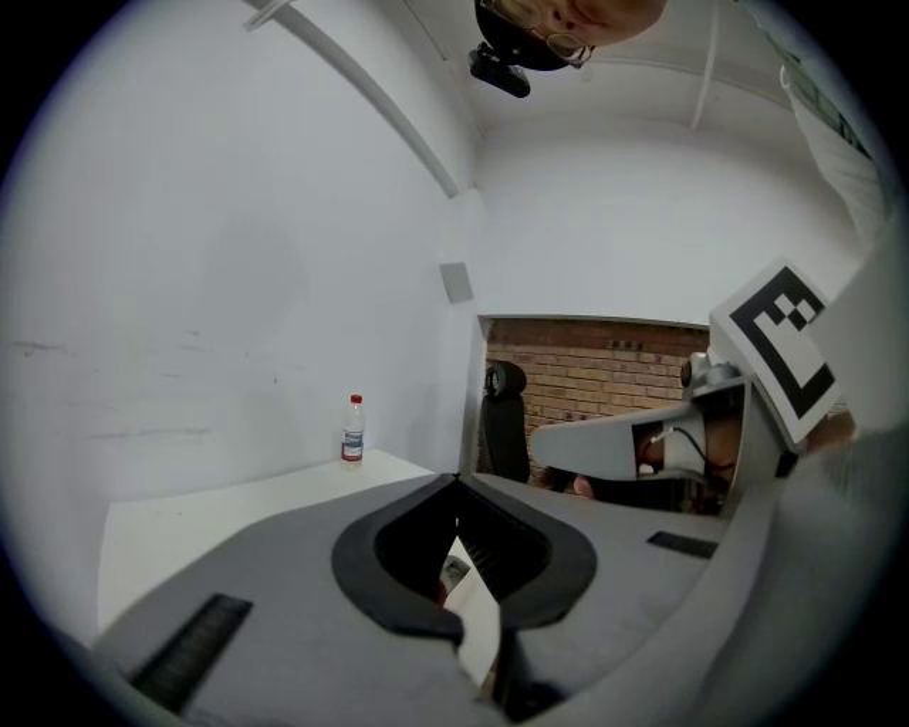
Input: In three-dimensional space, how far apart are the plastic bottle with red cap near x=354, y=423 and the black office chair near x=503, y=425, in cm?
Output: Roughly 58.1 centimetres.
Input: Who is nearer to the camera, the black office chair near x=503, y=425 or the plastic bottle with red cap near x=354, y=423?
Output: The plastic bottle with red cap.
